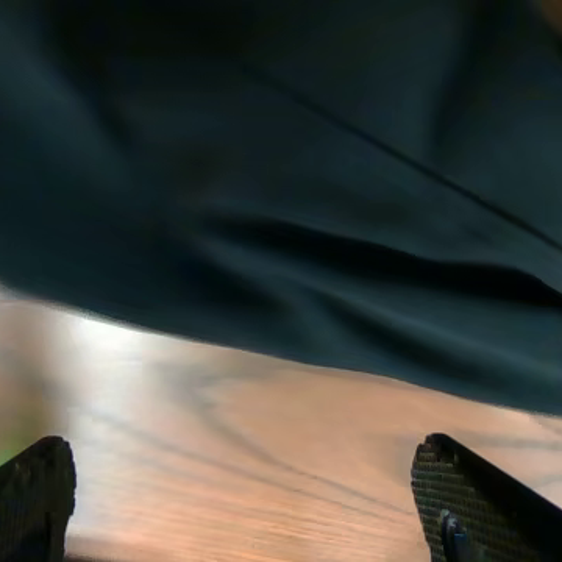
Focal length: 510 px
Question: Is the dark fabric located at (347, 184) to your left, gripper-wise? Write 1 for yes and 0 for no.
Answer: 0

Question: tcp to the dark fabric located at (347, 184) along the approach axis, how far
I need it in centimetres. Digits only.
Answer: 7.0

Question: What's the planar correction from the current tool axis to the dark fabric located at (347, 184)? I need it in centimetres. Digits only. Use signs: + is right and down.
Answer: [2.9, -3.4]

